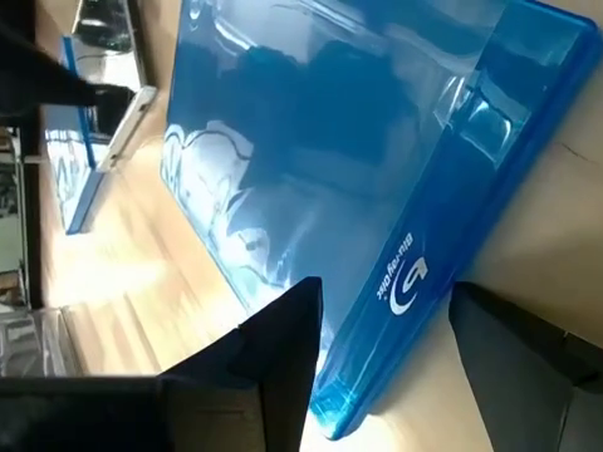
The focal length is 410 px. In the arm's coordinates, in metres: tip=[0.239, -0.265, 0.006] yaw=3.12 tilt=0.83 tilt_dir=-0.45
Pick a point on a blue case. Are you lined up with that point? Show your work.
Blue case: pixel (366, 112)
Where the gripper would land if it went straight down: (397, 300)
Error right in the picture ≈ -0.012 m
Error up in the picture ≈ 0.052 m
Picture right, in the arm's axes = (cos(yaw), sin(yaw)) = (cos(3.12), sin(3.12)) = (-1.000, 0.022)
Picture up, in the arm's axes = (-sin(yaw), cos(yaw)) = (-0.022, -1.000)
Move = error right × picture right + error up × picture up = -0.012 × (-1.000, 0.022) + 0.052 × (-0.022, -1.000) = (0.011, -0.052) m
Goal = tip + move = (0.239, -0.265) + (0.011, -0.052) = (0.250, -0.317) m
Length of the move = √(0.011² + (-0.052)²) = 0.053 m
Lined up (within 0.02 m)? 0.053 ≥ 0.02, so no
